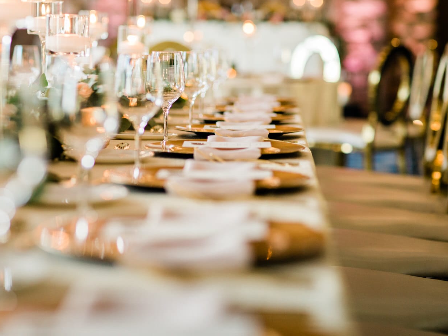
Tell me whether the folded napkin at [192, 238] is closer to the camera than the gold rim plate at [159, 182].
Yes
Please report the distance between the lens and the wine glass at [82, 117]. (in cm)
120.7 cm, roughly.
Quick one: the gold charger plate at [112, 250] nearer the lens than the water goblet at [138, 94]?
Yes
Work out how far the spot at pixel [236, 278] is from the camera's viewpoint. (in cm)
105.5 cm from the camera.
Quick one: depth of the spot at pixel [0, 266] in cm?
Looks like 106.5 cm.
I'd like the distance from the camera to the spot at pixel [163, 253]. (in cm)
About 106.6 cm from the camera.
does the spot at pixel [225, 263] sit further than 61 cm away from the lens
Yes
